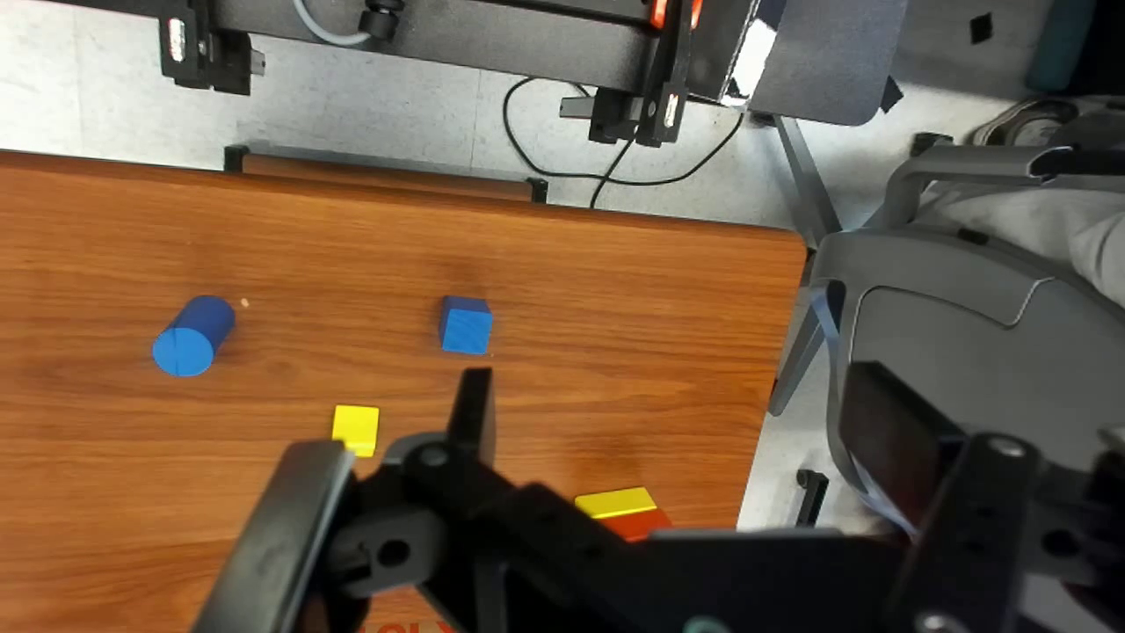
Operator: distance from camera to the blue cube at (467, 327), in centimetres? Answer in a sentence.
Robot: The blue cube at (467, 327) has a depth from the camera of 42.5 cm.
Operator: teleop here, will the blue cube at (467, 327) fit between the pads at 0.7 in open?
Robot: no
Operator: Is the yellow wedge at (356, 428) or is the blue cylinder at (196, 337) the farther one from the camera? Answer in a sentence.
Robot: Of the pair the yellow wedge at (356, 428) and the blue cylinder at (196, 337), the one farther out is the yellow wedge.
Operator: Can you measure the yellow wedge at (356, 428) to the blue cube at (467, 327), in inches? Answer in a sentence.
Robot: The Euclidean distance from the yellow wedge at (356, 428) to the blue cube at (467, 327) measures 4.5 in.
